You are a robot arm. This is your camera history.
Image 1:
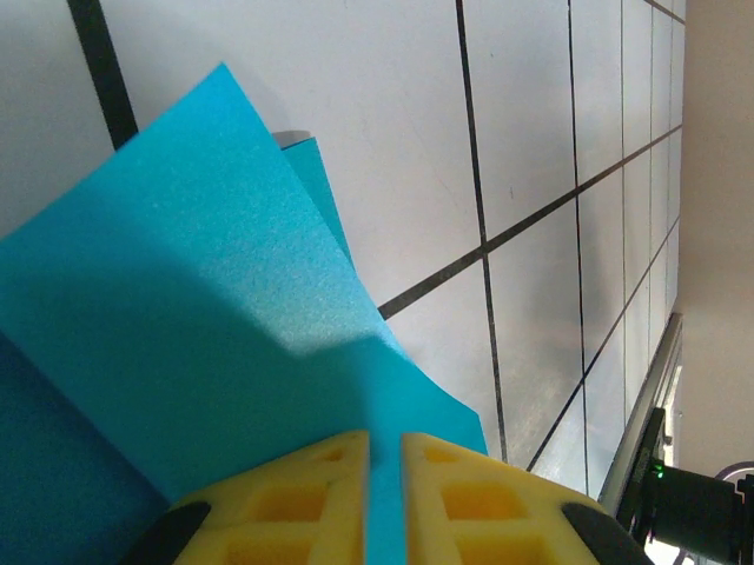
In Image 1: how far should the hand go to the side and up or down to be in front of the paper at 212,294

2.5 centimeters to the left and 4.1 centimeters up to line up with the paper at 212,294.

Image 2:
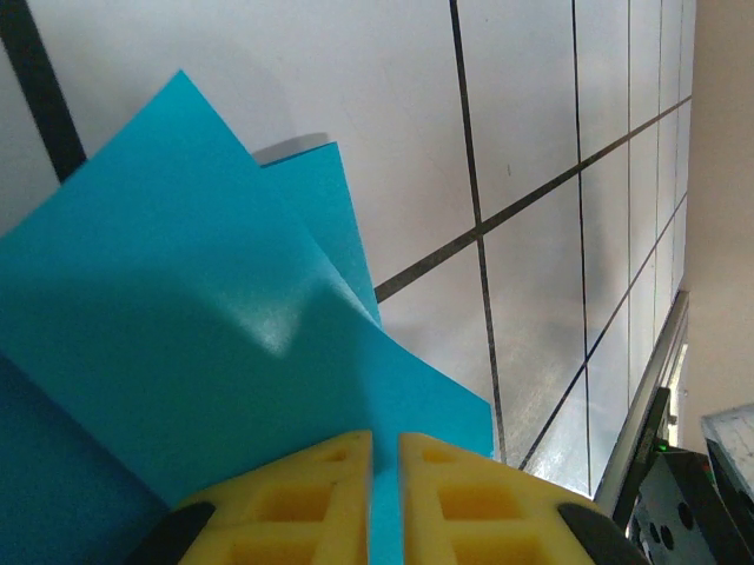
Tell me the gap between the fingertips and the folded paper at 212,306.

Around 4.8 centimeters to the folded paper at 212,306.

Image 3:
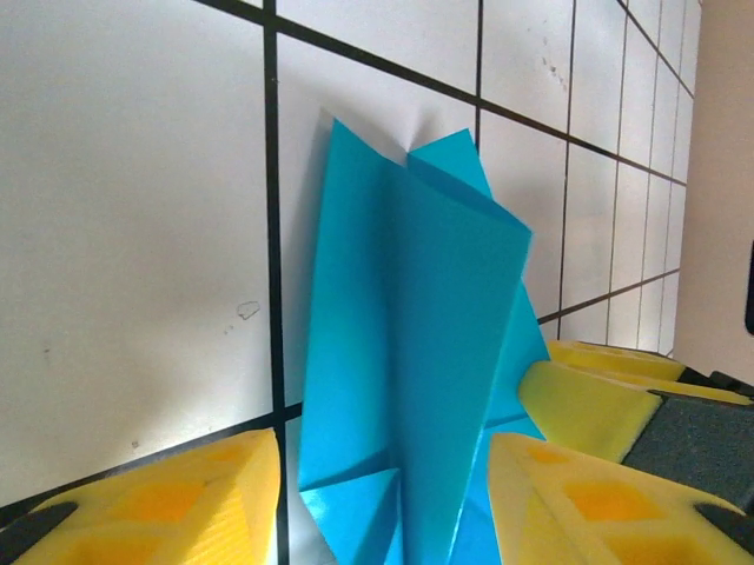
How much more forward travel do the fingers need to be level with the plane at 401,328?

That'd be 4.9 centimeters.

